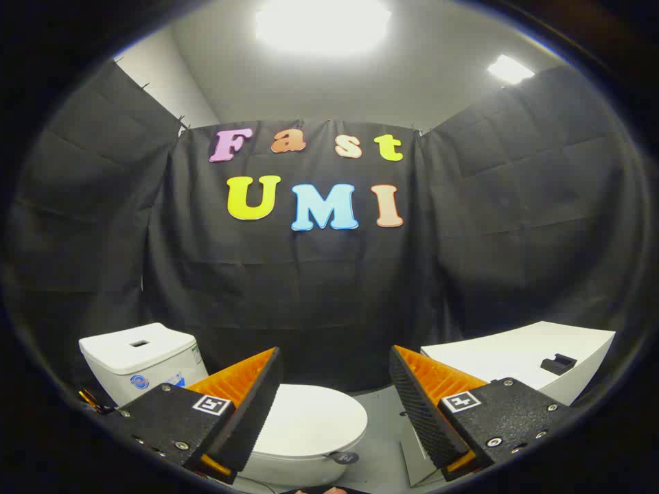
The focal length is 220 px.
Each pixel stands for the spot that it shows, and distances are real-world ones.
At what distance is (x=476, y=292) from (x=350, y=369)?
80.2 cm

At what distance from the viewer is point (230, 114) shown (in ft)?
8.416

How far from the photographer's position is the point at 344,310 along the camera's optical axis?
112.4 cm

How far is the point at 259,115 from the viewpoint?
8.646 feet

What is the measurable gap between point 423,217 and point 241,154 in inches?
50.24

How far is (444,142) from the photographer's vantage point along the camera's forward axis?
121.0 cm

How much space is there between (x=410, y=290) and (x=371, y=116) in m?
2.658

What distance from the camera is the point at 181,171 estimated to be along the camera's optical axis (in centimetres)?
121.7

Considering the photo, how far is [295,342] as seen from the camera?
1065 millimetres

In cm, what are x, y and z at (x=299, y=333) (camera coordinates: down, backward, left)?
(50.8, -107.8, 15.8)

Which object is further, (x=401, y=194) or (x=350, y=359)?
(x=401, y=194)

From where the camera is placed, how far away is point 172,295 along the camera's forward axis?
105.3cm

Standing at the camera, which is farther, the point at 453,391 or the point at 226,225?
the point at 226,225

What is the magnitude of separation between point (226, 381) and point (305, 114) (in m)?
3.358

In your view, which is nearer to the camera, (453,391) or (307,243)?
(453,391)

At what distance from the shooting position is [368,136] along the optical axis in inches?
57.52

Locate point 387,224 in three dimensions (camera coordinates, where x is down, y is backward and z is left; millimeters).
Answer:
(-153, -1254, -331)
